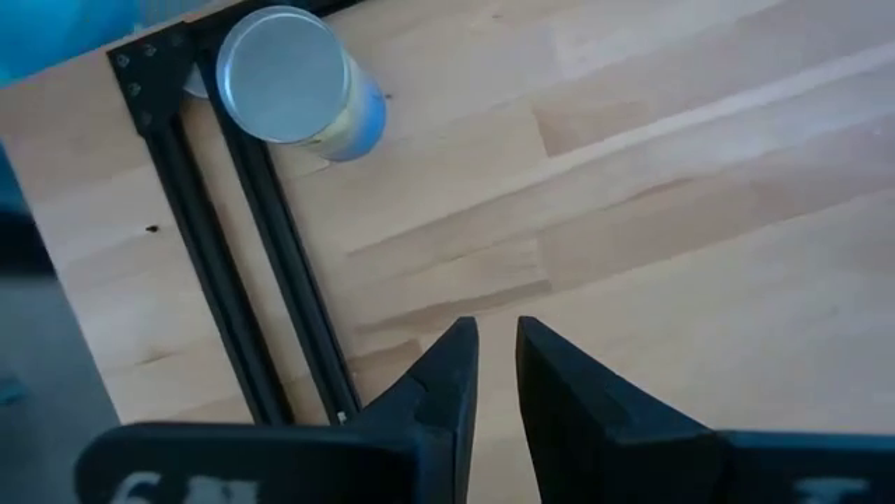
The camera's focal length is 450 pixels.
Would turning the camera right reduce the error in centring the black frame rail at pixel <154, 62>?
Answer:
no
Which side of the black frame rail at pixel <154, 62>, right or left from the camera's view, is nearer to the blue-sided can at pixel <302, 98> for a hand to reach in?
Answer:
right
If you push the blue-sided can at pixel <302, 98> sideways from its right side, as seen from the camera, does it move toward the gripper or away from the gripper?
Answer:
away from the gripper
